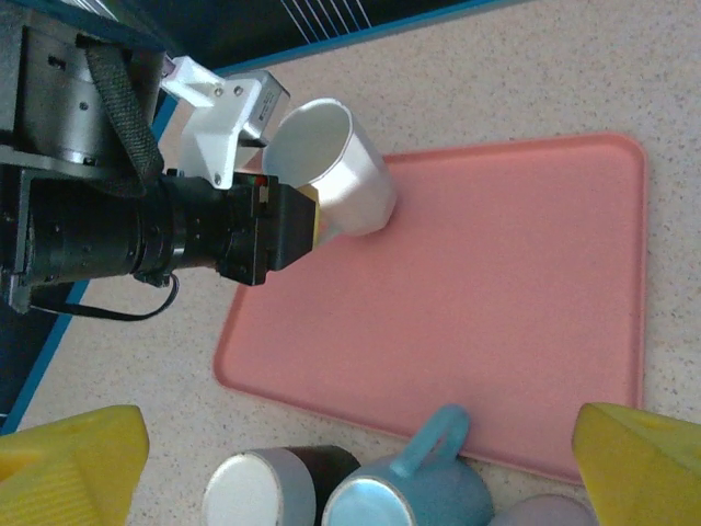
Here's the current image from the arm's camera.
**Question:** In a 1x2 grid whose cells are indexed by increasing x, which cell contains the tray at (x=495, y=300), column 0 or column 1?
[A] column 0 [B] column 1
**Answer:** B

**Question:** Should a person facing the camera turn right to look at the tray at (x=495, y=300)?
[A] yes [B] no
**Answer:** B

